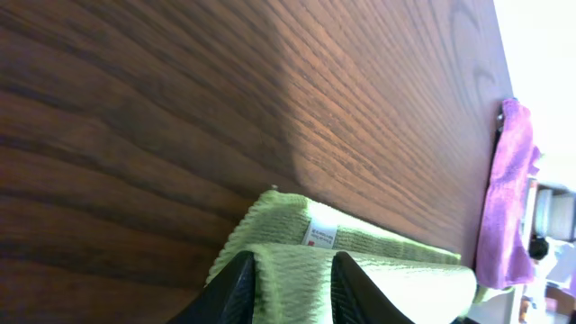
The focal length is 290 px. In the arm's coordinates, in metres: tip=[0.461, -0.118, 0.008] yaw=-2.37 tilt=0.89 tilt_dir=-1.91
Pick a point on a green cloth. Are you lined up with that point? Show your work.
Green cloth: at (291, 287)
Going straight down, the gripper lands at: (287, 266)
Error right in the image: about -0.003 m
Error up in the image: about -0.004 m
Image right, in the arm's axes = (cos(yaw), sin(yaw)) = (cos(-2.37), sin(-2.37)) = (-0.717, -0.697)
Image up, in the arm's axes = (-sin(yaw), cos(yaw)) = (0.697, -0.717)
Move = error right * image right + error up * image up = -0.003 * (-0.717, -0.697) + (-0.004) * (0.697, -0.717) = (-0.001, 0.005) m
Target = tip + move = (0.461, -0.118) + (-0.001, 0.005) = (0.460, -0.113) m
Length of the move = sqrt((-0.001)^2 + 0.005^2) = 0.005 m
Lined up (within 0.02 m)? 0.005 < 0.02, so yes
